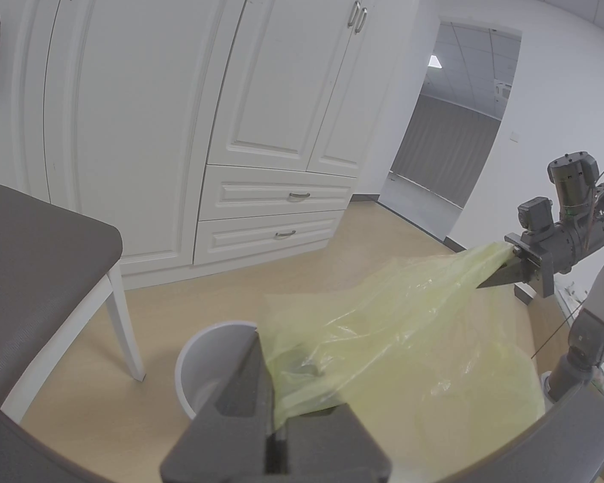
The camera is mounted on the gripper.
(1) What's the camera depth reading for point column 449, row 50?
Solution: 2704 millimeters
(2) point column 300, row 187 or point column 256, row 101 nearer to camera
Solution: point column 256, row 101
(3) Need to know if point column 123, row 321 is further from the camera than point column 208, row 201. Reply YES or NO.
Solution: NO
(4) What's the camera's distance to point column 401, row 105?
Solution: 1989 millimeters
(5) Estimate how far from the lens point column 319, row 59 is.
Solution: 558 millimeters
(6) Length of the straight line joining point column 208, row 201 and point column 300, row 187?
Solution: 376 millimeters
